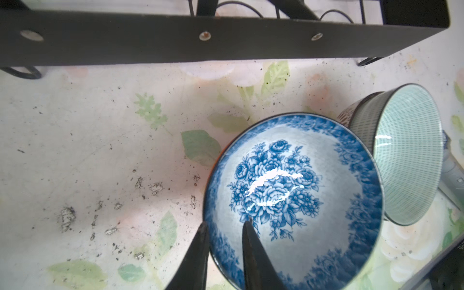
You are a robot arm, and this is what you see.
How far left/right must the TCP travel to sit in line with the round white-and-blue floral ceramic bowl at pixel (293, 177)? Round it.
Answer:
Right 6 cm
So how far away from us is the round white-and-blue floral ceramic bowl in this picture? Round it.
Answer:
15 cm
